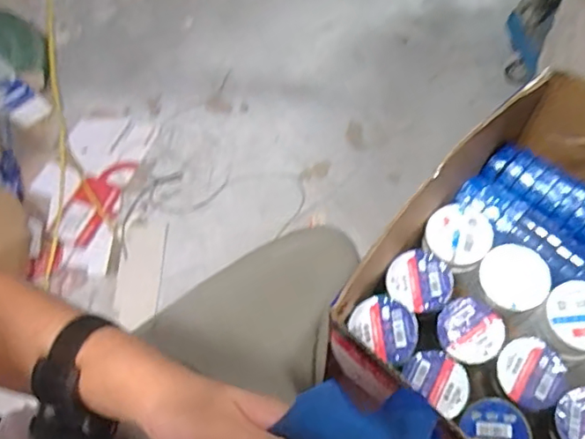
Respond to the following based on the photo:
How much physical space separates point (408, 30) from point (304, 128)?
0.390 m

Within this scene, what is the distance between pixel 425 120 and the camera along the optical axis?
4.066ft

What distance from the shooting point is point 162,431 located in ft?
1.043

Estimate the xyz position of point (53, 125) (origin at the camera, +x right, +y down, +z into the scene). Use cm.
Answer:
(-55.9, -22.0, 129.0)

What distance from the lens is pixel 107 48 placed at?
1.405 meters

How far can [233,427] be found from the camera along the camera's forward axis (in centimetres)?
29.9

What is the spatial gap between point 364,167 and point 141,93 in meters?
0.581

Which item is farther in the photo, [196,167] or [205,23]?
[205,23]

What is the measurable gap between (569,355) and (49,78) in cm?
126.6

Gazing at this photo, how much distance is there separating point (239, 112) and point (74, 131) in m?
0.383

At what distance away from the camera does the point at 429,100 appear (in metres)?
1.255

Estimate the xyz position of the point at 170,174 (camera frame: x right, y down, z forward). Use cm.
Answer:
(-27.9, -10.4, 125.2)

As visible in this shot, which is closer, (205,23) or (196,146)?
(196,146)

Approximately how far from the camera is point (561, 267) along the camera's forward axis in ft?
1.885

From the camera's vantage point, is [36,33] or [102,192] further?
[36,33]

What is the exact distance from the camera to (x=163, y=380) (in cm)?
33.3

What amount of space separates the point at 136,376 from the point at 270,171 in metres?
0.930

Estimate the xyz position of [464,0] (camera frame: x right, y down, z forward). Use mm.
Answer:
(448, -570, 1387)

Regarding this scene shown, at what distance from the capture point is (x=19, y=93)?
129.5 cm

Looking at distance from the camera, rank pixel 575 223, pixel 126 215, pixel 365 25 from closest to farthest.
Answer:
pixel 575 223 → pixel 126 215 → pixel 365 25

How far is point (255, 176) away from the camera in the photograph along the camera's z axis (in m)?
1.241

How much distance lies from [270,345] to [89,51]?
1.138m

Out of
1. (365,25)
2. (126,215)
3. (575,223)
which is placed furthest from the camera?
(365,25)
